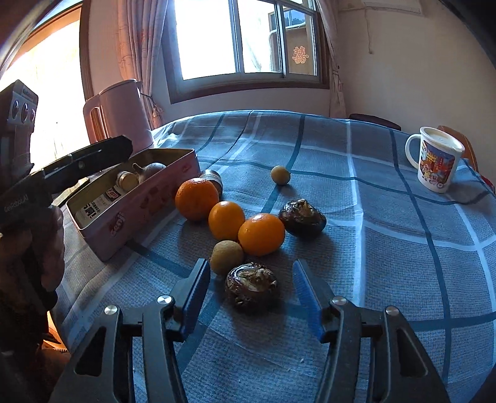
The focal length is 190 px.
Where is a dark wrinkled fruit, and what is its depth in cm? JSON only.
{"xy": [302, 220], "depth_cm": 15.7}
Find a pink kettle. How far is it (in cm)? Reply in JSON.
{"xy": [116, 112], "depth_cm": 36.1}
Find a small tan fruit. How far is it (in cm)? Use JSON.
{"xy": [279, 174], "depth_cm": 24.7}
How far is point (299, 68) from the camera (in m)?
1.599
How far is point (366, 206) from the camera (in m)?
0.196
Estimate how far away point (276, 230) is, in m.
0.152
